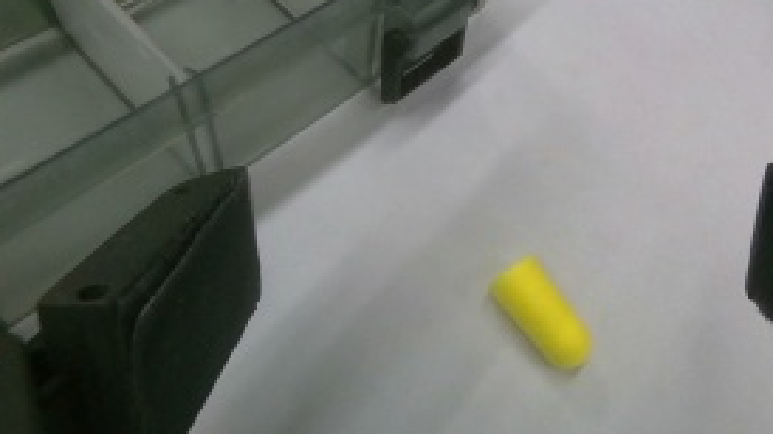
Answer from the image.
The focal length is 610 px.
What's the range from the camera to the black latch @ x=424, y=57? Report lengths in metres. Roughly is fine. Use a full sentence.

The camera is separated from the black latch @ x=424, y=57 by 0.15 metres.

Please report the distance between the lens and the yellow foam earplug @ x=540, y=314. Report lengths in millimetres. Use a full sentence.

The estimated depth of the yellow foam earplug @ x=540, y=314 from the camera is 129 millimetres.

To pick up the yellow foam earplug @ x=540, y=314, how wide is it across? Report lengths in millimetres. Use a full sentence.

The span of the yellow foam earplug @ x=540, y=314 from edge to edge is 12 millimetres.

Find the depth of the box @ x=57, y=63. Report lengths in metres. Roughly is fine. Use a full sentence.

The depth of the box @ x=57, y=63 is 0.15 metres.

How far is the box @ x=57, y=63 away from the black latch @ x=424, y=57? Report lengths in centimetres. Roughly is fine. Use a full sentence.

A straight line from the box @ x=57, y=63 to the black latch @ x=424, y=57 would be 9 centimetres long.

